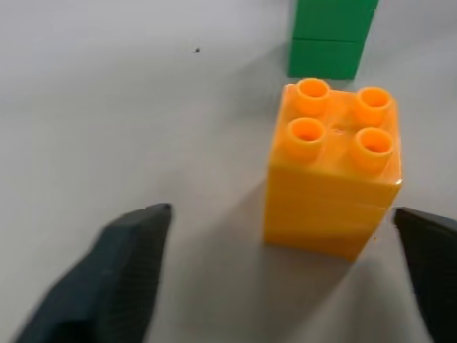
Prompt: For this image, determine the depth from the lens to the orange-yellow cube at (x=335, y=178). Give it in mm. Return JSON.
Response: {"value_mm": 84}

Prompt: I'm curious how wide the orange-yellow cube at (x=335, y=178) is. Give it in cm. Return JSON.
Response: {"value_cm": 3.1}

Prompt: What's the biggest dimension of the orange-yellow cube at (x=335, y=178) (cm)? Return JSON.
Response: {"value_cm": 4.7}

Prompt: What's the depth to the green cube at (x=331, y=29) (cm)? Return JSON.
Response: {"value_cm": 14.1}

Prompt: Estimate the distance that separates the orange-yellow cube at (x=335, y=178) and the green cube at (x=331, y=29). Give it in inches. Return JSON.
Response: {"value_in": 3.4}

